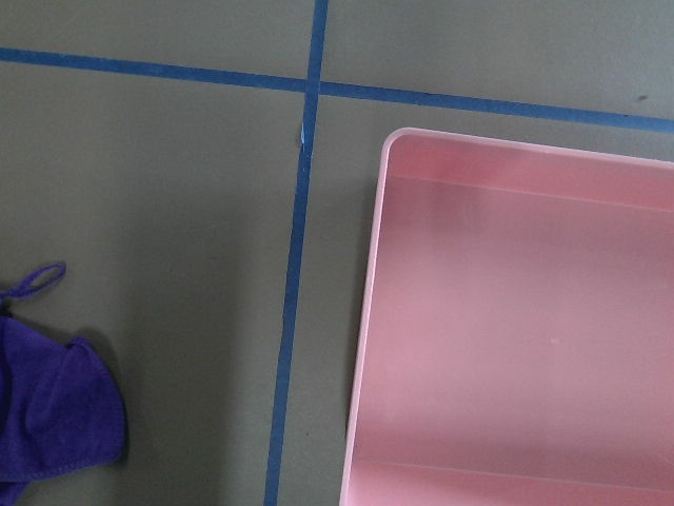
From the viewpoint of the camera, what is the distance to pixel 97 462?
14.18 inches

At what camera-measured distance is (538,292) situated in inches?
14.95

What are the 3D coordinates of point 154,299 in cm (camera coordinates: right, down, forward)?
(-14.1, 3.7, 37.4)

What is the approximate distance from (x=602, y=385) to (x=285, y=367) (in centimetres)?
24.8

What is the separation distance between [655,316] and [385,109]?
0.877ft

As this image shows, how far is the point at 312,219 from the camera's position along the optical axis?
1.237 feet

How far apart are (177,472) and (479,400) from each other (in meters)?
0.240

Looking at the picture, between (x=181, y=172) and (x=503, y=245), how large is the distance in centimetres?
25.5

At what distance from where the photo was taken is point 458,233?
0.378 m

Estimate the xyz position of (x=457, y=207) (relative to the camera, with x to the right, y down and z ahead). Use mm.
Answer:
(93, -34, 378)

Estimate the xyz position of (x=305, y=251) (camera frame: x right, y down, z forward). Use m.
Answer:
(-0.025, 0.000, 0.377)

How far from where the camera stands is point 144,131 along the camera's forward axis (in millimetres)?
373

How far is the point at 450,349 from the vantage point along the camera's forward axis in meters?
0.377

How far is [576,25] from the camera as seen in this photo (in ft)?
1.255

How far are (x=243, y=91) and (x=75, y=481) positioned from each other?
0.327 meters

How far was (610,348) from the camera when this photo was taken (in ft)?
1.251

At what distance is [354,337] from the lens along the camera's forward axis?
37.8cm

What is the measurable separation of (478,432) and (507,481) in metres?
0.044
